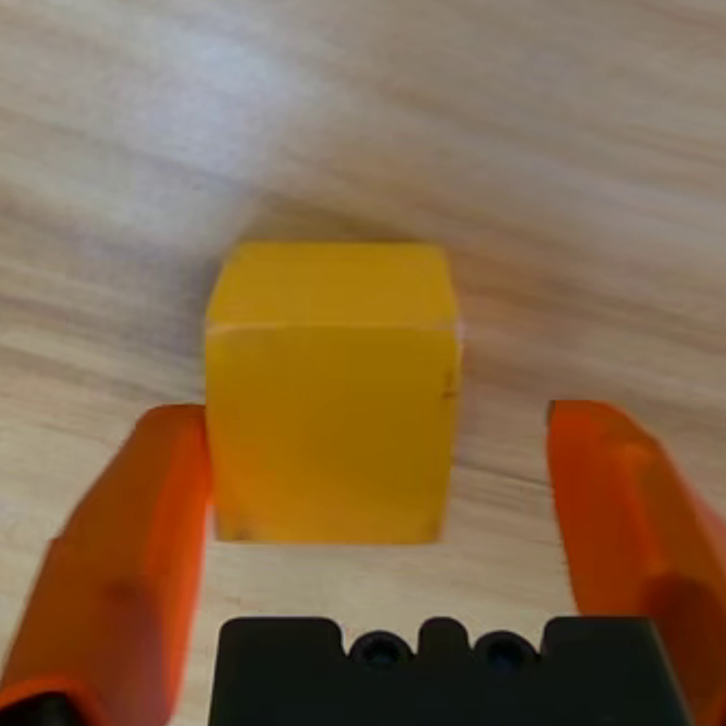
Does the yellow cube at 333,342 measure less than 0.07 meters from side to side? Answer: yes
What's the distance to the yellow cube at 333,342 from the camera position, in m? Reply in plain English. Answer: The estimated depth of the yellow cube at 333,342 from the camera is 0.12 meters.
